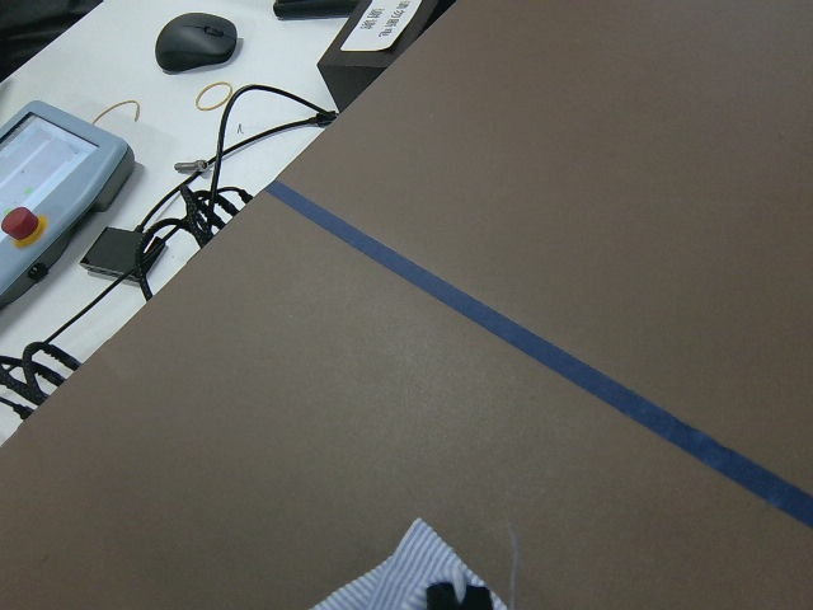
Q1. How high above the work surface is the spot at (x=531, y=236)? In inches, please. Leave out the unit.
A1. 0.0

